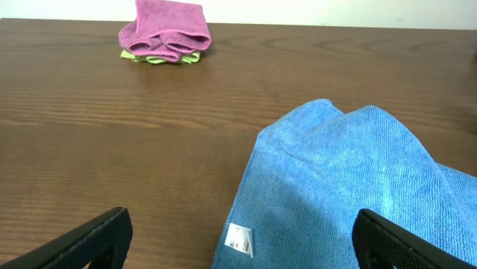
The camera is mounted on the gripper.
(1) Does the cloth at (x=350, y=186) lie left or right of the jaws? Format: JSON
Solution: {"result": "right"}
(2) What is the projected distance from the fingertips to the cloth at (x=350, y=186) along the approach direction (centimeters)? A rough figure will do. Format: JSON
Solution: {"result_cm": 13}
